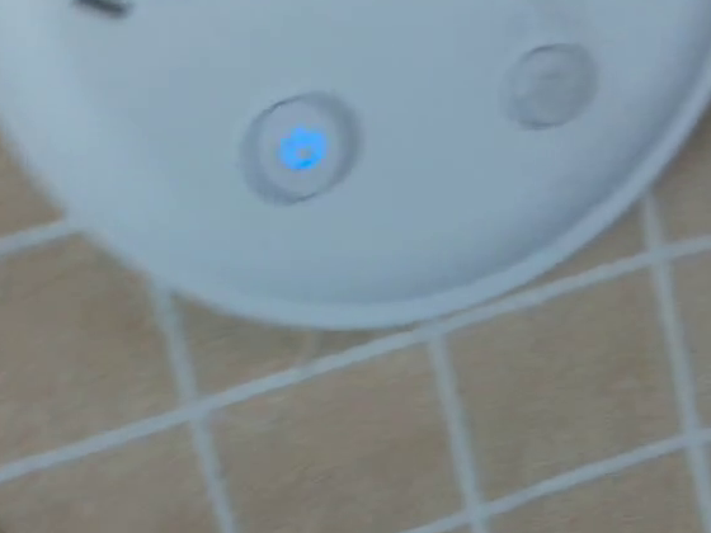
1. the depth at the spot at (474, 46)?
7.6 inches.
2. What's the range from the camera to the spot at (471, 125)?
7.7 inches.
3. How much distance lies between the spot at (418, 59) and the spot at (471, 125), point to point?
0.6 inches.
